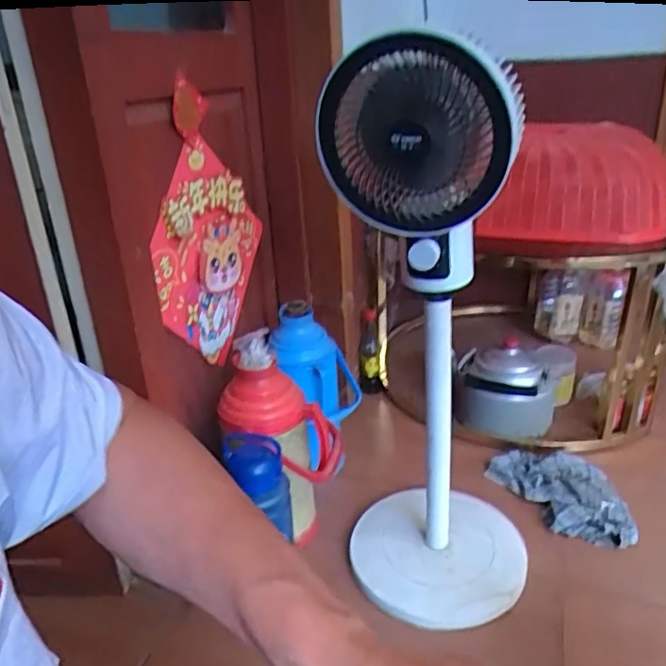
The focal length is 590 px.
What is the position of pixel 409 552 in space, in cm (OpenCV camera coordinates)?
(13.3, 37.8, 102.4)

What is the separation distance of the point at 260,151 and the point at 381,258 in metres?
0.435

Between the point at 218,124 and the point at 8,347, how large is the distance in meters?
0.758

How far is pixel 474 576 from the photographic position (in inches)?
38.57

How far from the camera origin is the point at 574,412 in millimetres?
1405

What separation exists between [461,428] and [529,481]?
0.639 feet

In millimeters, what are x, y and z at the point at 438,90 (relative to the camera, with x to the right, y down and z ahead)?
(110, -253, 619)

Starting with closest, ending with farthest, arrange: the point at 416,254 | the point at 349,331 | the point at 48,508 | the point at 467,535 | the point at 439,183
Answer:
the point at 48,508 < the point at 439,183 < the point at 416,254 < the point at 467,535 < the point at 349,331

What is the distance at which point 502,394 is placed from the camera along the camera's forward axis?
1.298m

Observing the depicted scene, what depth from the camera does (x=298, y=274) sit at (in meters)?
1.251

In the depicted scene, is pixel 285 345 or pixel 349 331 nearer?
pixel 285 345

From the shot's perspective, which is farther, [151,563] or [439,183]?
[439,183]

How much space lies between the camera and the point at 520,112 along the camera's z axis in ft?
2.271

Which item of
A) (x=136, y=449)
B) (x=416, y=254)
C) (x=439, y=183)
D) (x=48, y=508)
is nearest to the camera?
(x=48, y=508)

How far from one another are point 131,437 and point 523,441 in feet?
3.615

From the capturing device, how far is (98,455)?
37.7cm

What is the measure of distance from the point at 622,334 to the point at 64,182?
118.2 centimetres

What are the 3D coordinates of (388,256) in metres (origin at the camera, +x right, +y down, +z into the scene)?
(0.134, -0.186, 1.439)

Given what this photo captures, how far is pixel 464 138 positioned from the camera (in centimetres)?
65.2

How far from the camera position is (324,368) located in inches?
44.33

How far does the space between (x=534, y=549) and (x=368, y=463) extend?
1.457ft

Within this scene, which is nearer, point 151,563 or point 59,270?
point 151,563

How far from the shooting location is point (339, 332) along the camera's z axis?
1.397 meters
